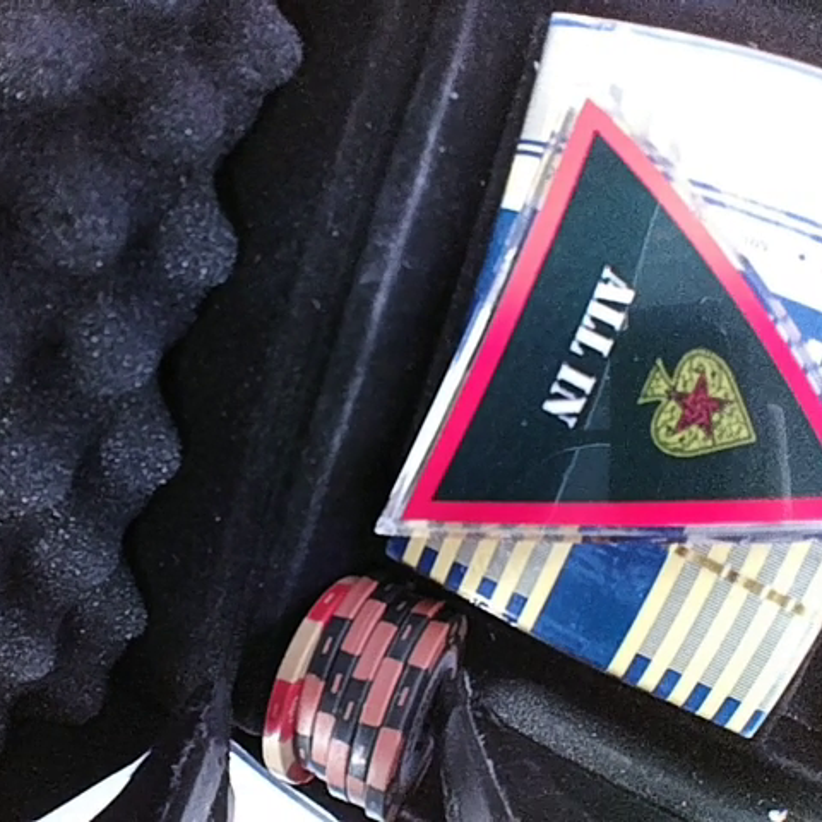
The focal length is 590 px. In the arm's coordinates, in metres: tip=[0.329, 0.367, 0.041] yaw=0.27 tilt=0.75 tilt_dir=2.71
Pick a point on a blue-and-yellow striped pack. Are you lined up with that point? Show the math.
Blue-and-yellow striped pack: pixel (665, 600)
Going straight down, the gripper lands at: (333, 706)
Offset right in the image ≈ 0.053 m
Offset up in the image ≈ 0.026 m
Image right, in the arm's axes = (cos(yaw), sin(yaw)) = (cos(0.27), sin(0.27)) = (0.964, 0.267)
Image up, in the arm's axes = (-sin(yaw), cos(yaw)) = (-0.267, 0.964)
Move = offset right * image right + offset up * image up = 0.053 * (0.964, 0.267) + 0.026 * (-0.267, 0.964) = (0.044, 0.039) m
New position = tip + move = (0.329, 0.367) + (0.044, 0.039) = (0.373, 0.406) m
Distance to move = sqrt(0.044^2 + 0.039^2) = 0.059 m
Lined up (within 0.02 m)? 0.059 >= 0.02, so no
